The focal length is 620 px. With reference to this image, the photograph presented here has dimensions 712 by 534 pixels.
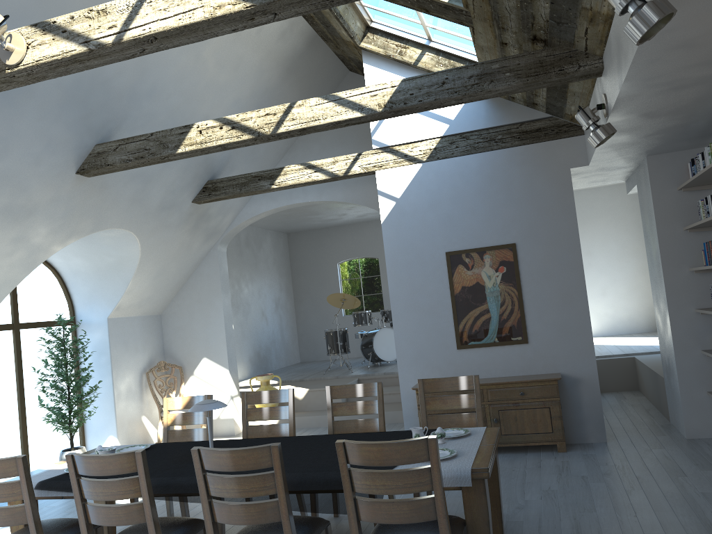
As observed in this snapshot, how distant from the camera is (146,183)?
6.59 meters

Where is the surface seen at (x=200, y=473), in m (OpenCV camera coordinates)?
(-0.76, 1.01, 3.00)

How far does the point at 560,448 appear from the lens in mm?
5931

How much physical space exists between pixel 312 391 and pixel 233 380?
3.82ft

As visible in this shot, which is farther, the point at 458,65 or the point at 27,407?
the point at 27,407

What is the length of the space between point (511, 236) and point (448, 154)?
1116 mm

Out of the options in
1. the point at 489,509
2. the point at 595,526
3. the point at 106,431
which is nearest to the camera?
the point at 489,509

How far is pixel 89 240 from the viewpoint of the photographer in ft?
23.7

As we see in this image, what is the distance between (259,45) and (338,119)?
6.78ft

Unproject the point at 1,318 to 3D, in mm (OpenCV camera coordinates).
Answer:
(-4035, 589, 7009)

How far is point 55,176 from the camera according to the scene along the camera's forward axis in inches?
216

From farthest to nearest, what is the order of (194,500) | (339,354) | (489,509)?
(339,354), (194,500), (489,509)

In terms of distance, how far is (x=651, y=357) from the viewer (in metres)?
8.52

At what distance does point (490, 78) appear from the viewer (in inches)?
182

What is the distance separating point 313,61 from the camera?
24.5 feet

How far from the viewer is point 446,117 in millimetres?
6682

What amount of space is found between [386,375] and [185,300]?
335 cm

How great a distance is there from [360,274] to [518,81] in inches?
367

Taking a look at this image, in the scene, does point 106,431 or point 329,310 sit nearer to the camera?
point 106,431

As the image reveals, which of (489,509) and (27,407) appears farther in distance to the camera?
(27,407)

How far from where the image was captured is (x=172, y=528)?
339 centimetres

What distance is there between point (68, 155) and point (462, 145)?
12.7ft

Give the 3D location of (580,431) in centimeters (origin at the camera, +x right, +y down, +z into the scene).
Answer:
(226, 165, 619)
